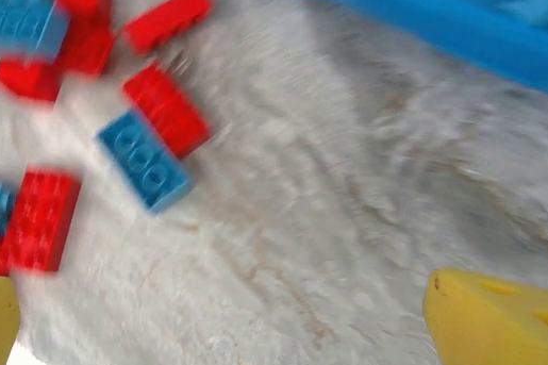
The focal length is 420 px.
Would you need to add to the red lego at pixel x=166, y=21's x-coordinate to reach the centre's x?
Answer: Yes.
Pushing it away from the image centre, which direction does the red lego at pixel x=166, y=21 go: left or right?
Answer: Left.
